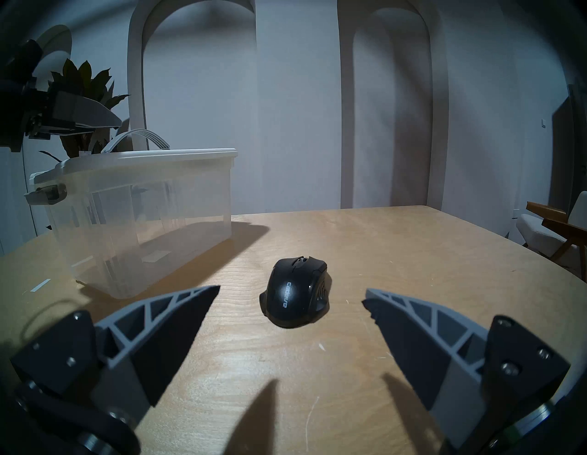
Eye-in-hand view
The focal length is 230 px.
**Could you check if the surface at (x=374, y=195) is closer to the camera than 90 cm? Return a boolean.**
false

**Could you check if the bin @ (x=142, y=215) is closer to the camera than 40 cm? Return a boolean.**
true

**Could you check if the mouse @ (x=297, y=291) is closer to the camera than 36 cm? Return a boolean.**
true

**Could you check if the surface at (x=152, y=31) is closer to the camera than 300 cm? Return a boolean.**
true

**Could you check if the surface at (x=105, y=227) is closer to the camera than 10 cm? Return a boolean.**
false

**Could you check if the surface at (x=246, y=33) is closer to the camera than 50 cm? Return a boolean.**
false

